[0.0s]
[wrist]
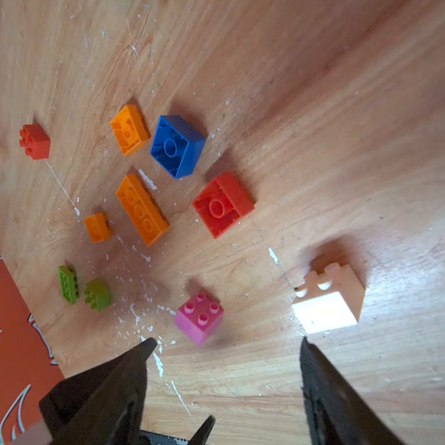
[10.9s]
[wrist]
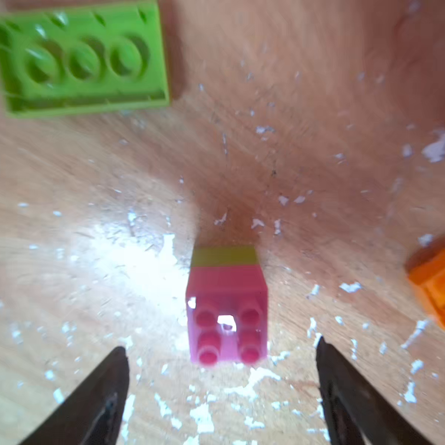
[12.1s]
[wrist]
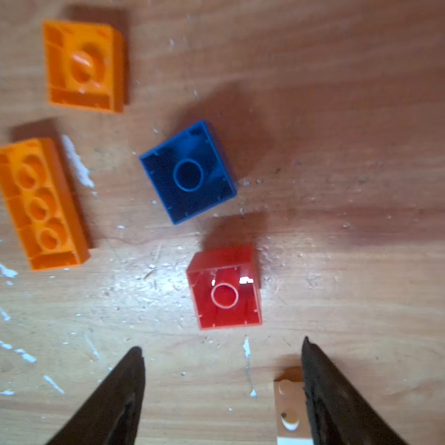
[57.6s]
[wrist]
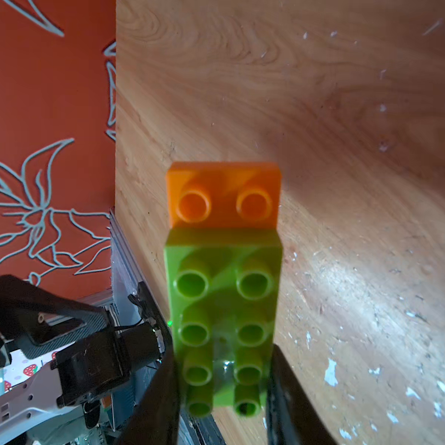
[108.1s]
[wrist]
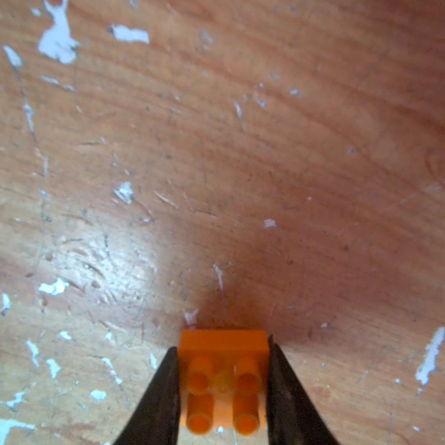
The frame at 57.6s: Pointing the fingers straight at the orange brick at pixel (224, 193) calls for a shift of 0.0 cm to the left and 6.2 cm up.
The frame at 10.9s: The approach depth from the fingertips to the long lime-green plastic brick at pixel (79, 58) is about 5.3 cm.
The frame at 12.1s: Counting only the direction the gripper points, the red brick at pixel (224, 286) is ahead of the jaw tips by 3.6 cm.
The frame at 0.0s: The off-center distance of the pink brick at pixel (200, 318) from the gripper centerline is 2.2 cm to the left.
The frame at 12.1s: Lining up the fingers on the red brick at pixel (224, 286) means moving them 0.0 cm to the left and 0.2 cm up.
